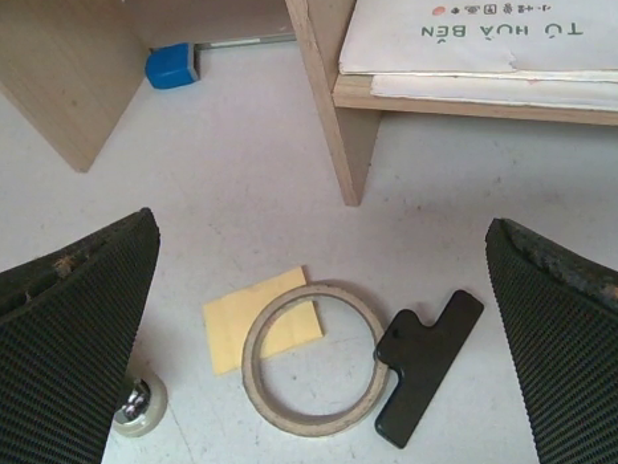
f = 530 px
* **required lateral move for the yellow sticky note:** Left.
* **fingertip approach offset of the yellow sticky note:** 6.9 centimetres.
